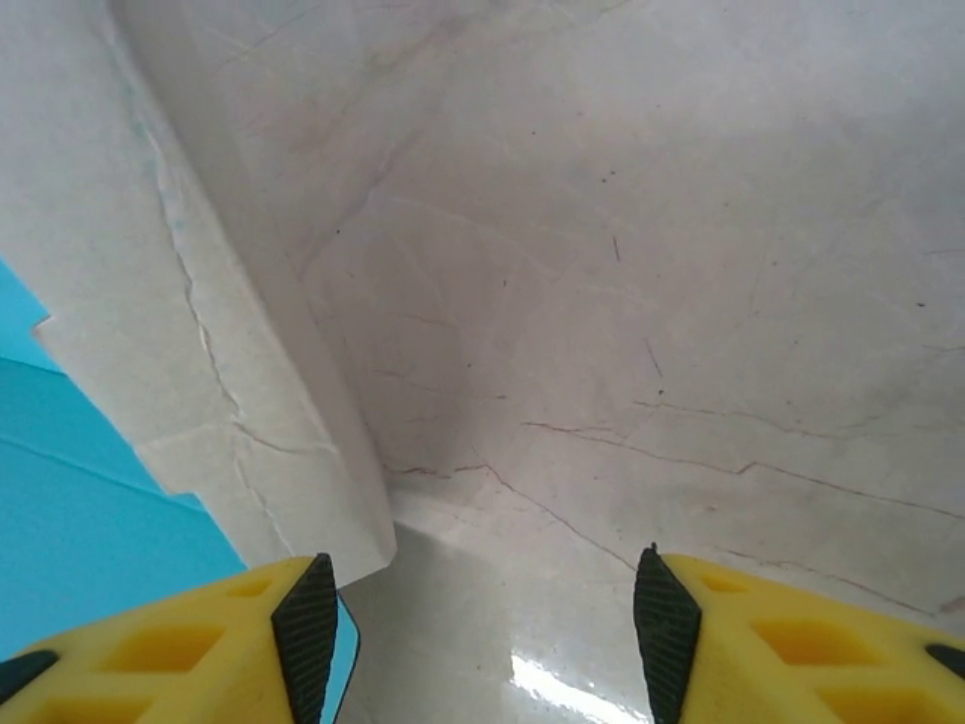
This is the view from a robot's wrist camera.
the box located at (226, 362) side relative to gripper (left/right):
left
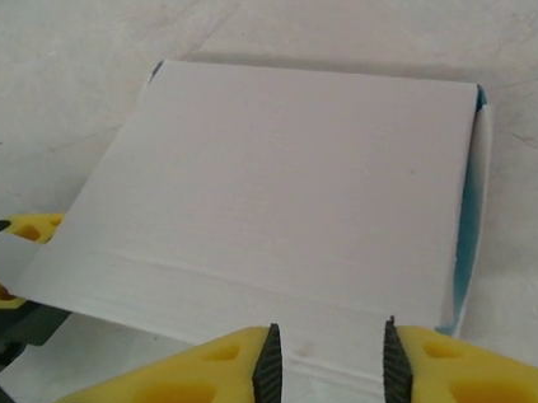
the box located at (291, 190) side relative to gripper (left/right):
left
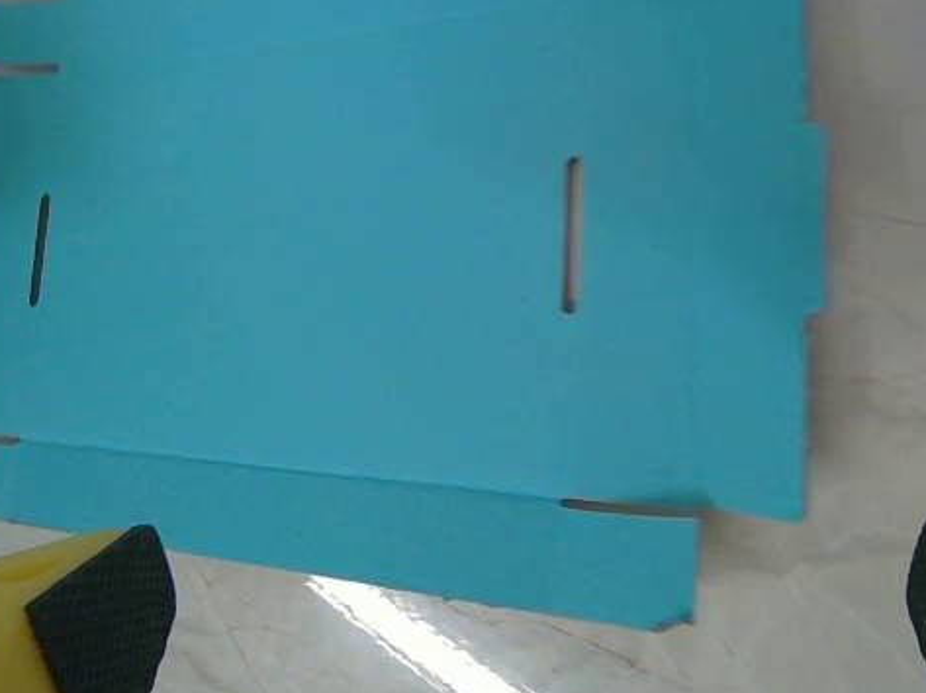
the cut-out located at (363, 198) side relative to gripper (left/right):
left
